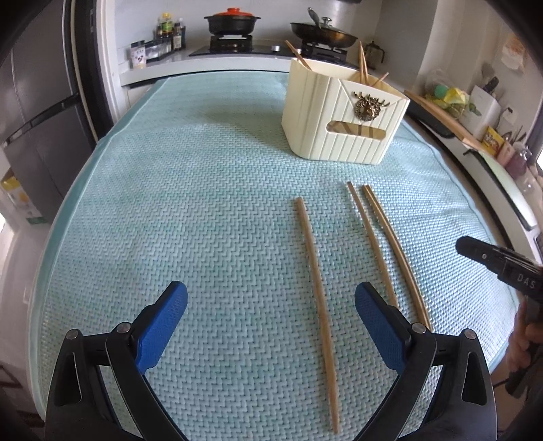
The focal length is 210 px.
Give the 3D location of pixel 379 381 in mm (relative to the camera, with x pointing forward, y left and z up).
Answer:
(121, -92, -131)

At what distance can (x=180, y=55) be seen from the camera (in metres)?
0.593

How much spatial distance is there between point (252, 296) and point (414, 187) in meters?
0.304

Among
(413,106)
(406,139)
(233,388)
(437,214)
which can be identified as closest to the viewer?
(233,388)

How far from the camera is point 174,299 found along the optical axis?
9.3 centimetres

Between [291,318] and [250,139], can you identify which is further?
[250,139]

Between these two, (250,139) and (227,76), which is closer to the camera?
(250,139)

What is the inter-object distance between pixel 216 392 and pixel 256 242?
0.450 ft

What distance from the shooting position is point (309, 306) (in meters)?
0.164

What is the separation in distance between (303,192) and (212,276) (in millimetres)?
141

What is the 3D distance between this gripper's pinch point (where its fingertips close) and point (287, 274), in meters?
0.052

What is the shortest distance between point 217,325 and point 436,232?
303mm

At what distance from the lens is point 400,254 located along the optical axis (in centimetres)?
19.5

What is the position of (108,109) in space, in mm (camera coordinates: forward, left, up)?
(495, 577, 412)

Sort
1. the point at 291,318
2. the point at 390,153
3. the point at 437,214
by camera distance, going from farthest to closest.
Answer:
the point at 390,153
the point at 437,214
the point at 291,318

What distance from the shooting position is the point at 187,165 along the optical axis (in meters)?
0.255

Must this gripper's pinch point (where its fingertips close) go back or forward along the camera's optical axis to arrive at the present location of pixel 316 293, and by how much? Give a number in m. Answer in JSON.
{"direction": "forward", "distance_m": 0.039}

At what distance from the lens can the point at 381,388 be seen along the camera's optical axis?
0.382 feet

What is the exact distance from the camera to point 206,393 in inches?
4.41

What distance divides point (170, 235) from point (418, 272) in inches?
10.68

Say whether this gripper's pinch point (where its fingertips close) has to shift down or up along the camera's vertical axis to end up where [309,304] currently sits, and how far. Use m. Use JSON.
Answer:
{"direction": "down", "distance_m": 0.032}

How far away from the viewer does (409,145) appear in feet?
1.216

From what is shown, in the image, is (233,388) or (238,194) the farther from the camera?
(238,194)

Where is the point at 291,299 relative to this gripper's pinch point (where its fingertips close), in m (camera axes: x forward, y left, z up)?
(0.036, -0.018, -0.028)

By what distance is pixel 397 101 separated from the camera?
0.205 metres

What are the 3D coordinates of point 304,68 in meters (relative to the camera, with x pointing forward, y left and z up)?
(0.199, -0.042, 0.188)

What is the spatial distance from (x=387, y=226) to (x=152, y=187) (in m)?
0.283
